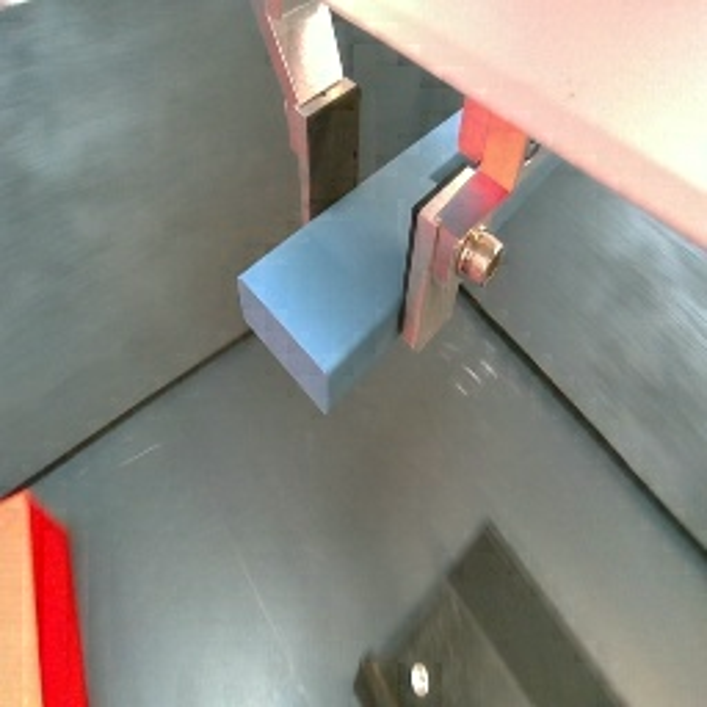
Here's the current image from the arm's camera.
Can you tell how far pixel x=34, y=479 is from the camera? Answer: ~30.0 centimeters
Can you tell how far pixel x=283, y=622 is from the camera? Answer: ~26.7 centimeters
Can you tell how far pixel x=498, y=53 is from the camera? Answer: ~7.0 centimeters
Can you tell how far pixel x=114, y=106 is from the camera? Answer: ~29.8 centimeters
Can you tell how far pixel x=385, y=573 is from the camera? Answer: ~28.3 centimeters
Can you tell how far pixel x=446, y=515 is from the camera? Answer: ~30.2 centimeters
